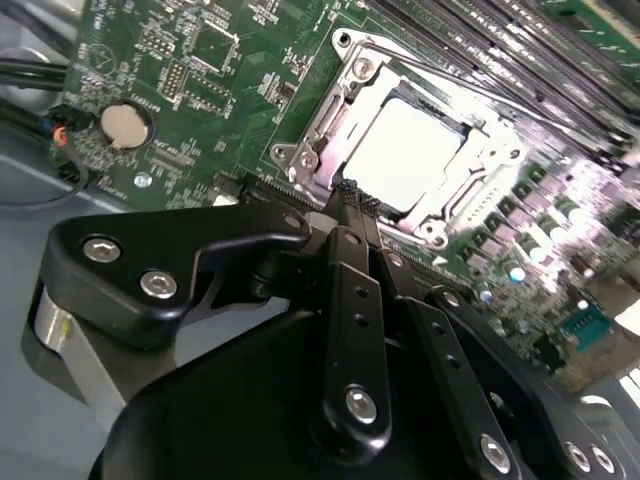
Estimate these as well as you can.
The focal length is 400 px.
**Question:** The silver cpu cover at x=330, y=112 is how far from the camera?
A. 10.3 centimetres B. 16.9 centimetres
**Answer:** B.

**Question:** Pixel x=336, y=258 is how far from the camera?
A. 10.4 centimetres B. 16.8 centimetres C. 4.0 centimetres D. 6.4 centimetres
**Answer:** A.

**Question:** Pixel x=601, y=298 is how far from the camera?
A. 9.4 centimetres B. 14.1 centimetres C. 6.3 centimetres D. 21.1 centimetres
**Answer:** D.

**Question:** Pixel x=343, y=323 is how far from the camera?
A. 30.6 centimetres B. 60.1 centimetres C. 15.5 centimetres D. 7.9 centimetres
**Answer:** D.

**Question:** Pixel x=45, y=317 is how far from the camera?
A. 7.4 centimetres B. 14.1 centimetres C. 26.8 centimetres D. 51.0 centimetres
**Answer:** A.

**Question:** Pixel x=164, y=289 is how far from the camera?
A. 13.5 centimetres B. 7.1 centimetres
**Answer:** B.

